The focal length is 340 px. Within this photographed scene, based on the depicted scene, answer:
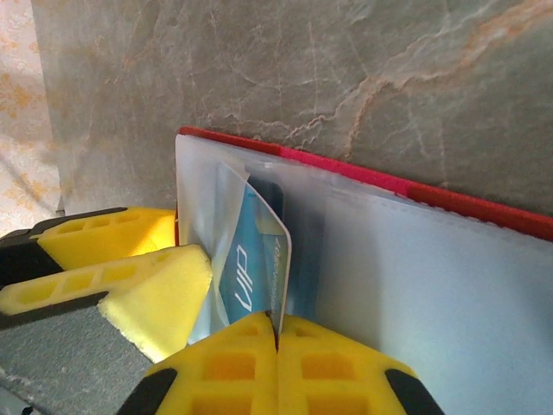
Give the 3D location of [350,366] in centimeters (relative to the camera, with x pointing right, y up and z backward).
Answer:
(1.4, -3.3, -6.8)

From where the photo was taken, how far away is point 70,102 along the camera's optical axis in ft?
1.071

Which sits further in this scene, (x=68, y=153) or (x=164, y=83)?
(x=68, y=153)

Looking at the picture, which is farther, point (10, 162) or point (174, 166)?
point (10, 162)

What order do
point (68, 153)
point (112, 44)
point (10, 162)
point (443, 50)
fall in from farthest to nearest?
point (10, 162) > point (68, 153) > point (112, 44) > point (443, 50)

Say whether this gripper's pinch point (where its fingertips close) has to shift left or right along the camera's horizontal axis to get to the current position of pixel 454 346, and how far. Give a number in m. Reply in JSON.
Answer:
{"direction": "right", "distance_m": 0.033}

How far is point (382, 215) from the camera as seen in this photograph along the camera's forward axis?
0.235 feet

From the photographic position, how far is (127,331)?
0.097 meters

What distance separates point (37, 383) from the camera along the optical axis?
0.308 ft

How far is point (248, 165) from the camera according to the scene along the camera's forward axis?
10.3 cm

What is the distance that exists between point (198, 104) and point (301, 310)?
91 millimetres

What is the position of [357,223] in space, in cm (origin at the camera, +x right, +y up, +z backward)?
(1.8, -0.4, -7.7)

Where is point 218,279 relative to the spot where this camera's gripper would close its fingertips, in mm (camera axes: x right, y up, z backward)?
(-22, 8, -27)

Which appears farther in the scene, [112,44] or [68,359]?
[112,44]

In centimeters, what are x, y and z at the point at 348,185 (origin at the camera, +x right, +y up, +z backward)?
(1.6, 0.5, -7.9)

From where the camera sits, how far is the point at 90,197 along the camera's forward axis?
33.0 cm

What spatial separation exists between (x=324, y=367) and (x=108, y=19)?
0.227 meters

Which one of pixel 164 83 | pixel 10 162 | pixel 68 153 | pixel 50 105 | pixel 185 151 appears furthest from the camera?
pixel 10 162

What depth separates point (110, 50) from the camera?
0.692ft

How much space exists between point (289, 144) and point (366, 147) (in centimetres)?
2.7

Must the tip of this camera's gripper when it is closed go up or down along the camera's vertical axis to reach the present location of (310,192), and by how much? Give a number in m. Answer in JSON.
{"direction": "up", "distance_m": 0.038}

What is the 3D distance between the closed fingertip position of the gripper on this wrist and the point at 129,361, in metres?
0.048

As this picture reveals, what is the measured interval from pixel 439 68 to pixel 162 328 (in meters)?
0.102

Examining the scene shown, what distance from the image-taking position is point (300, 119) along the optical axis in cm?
9.4

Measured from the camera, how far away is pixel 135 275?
10.6 centimetres

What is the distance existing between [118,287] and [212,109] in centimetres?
7.1

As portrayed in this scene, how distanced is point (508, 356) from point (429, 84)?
5.1cm
